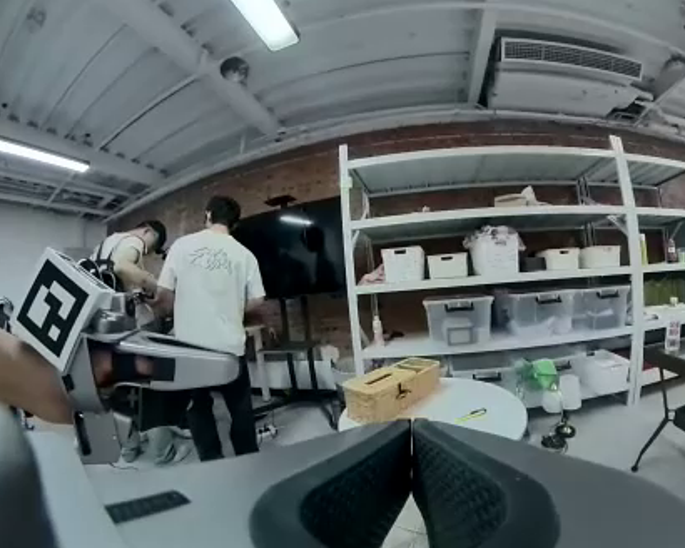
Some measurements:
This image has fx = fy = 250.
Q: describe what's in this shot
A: A gripper's dark fingers point into a workshop-like room with two people on the left, a wicker box on a white table, and white metal shelves full of storage bins against a brick wall.
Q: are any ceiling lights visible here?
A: Yes, there are lights on.
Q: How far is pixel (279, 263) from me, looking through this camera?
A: 2.06 m
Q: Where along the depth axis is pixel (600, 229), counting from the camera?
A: 1.50 m
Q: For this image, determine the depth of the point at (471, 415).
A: 0.51 m
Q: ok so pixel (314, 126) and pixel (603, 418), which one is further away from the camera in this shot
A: pixel (314, 126)
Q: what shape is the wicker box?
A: It's a rectangular box.
